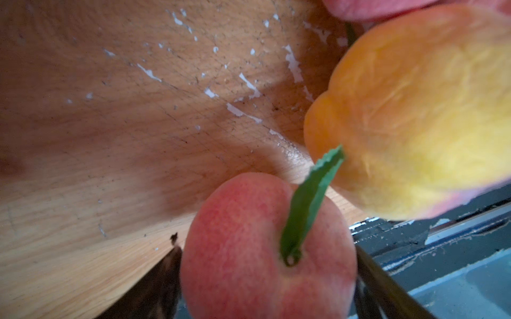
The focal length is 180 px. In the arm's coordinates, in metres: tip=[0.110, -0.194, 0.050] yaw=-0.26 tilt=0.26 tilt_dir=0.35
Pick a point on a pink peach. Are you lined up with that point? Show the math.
Pink peach: pixel (249, 248)
Where the gripper would land: (247, 211)
Gap right in the picture ≈ -0.007 m
Gap up in the picture ≈ 0.028 m (measured in the arm's xy plane; from this camera angle, the point appears below the landing spot)
Picture right, in the arm's axes = (cos(yaw), sin(yaw)) = (cos(-0.26), sin(-0.26)) = (0.966, -0.257)
Picture up, in the arm's axes = (-sin(yaw), cos(yaw)) = (0.257, 0.966)
Move = gap right × picture right + gap up × picture up = -0.007 × (0.966, -0.257) + 0.028 × (0.257, 0.966) = (0.000, 0.029) m
Goal = tip + move = (0.110, -0.194) + (0.000, 0.029) = (0.110, -0.165) m
Length of the move = √(0.000² + 0.029²) = 0.029 m
Lined up (within 0.02 m)? 0.029 ≥ 0.02, so no
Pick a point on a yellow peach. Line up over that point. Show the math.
Yellow peach: pixel (414, 110)
Where the gripper would land: (247, 211)
Gap right in the picture ≈ 0.040 m
Gap up in the picture ≈ 0.073 m
Picture right, in the arm's axes = (cos(yaw), sin(yaw)) = (cos(-0.26), sin(-0.26)) = (0.966, -0.257)
Picture up, in the arm's axes = (-sin(yaw), cos(yaw)) = (0.257, 0.966)
Move = gap right × picture right + gap up × picture up = 0.040 × (0.966, -0.257) + 0.073 × (0.257, 0.966) = (0.057, 0.060) m
Goal = tip + move = (0.110, -0.194) + (0.057, 0.060) = (0.167, -0.134) m
Length of the move = √(0.057² + 0.060²) = 0.083 m
Already lined up (within 0.02 m)? 0.083 ≥ 0.02, so no
